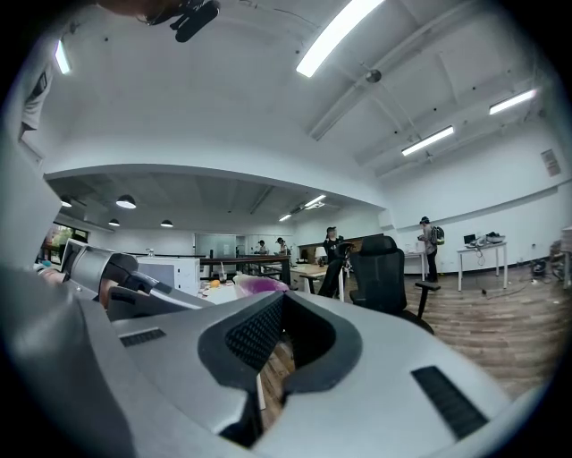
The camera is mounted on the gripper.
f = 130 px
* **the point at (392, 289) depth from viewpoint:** 0.91 m
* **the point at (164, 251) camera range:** 4.15 m
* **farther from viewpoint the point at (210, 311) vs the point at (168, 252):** The point at (168, 252)
